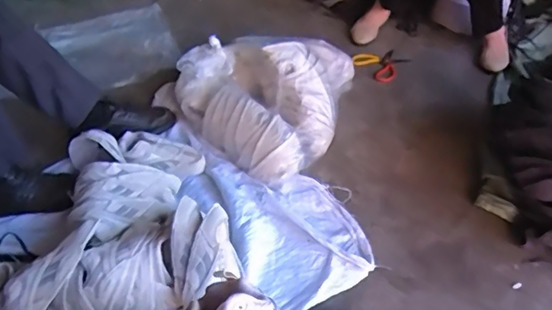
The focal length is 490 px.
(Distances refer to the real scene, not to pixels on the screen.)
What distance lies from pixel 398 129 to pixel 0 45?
3.114 ft

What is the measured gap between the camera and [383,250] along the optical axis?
3.426ft

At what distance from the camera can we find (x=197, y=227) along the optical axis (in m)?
0.886

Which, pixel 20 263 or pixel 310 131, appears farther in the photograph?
pixel 310 131

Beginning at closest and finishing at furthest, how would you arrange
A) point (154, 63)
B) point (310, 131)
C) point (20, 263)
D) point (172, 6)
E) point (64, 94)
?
point (20, 263), point (64, 94), point (310, 131), point (154, 63), point (172, 6)

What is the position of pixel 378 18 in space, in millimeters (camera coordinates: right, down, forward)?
(326, -434, 1542)

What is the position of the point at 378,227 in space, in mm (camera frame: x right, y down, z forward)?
(229, 161, 1087)

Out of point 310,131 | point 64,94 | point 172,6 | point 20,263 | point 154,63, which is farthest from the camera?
point 172,6

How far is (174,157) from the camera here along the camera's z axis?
3.716 feet

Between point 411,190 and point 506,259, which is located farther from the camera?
point 411,190

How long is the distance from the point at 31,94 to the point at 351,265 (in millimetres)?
750

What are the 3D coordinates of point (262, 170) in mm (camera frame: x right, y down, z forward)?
(-31, 34, 1109)

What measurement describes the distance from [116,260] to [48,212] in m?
0.283

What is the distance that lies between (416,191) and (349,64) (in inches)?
15.41

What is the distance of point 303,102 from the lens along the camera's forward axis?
115.6cm

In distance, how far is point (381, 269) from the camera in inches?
39.75

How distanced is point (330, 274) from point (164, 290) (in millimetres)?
333

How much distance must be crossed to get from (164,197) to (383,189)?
51.5 cm

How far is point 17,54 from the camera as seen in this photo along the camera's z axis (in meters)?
0.916

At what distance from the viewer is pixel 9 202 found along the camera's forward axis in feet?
3.289

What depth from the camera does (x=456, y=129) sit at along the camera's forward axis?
51.74 inches

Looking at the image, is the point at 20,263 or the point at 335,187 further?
the point at 335,187

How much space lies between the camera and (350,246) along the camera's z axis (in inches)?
40.96
